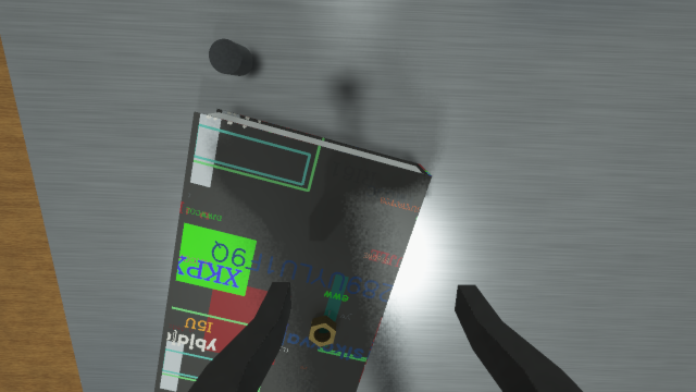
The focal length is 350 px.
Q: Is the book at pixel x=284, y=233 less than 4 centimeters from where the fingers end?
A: no
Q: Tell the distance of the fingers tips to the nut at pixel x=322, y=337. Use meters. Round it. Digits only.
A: 0.07
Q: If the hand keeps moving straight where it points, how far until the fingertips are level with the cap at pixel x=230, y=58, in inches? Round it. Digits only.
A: 2
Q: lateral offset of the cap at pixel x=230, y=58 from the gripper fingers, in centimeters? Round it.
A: left by 8
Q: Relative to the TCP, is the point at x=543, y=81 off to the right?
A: yes
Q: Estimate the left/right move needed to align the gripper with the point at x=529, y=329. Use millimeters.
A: right by 129
